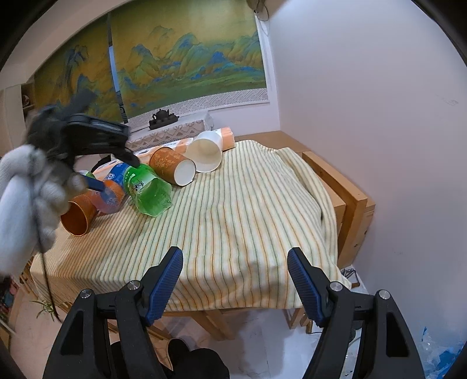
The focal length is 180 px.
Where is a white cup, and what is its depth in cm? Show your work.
Pixel: (205, 150)
Edge pixels: (195, 137), (219, 165)
Size in the image = sqrt((219 - 195)^2 + (165 - 137)^2) = 37 px
True size: about 7.7 cm
Depth = focal length * true size / size in the image = 180 * 7.7 / 37 = 37.5 cm
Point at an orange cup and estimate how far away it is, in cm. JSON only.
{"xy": [174, 167], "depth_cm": 31.2}
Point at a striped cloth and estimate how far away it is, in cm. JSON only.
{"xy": [234, 223], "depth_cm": 23.2}
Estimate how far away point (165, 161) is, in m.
0.323
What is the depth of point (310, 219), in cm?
21.7
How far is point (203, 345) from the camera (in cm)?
66.8
